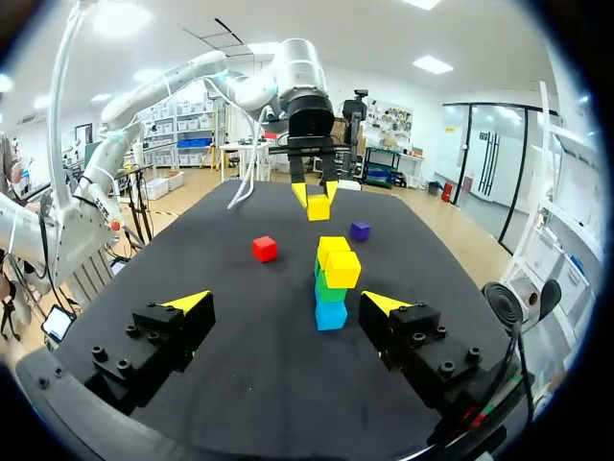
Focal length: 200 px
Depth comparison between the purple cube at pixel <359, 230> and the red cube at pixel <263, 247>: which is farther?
the purple cube

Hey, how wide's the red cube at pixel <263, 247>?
0.040 m

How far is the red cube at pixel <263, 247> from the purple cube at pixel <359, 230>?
0.205 m

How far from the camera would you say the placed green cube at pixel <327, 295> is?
0.217 m

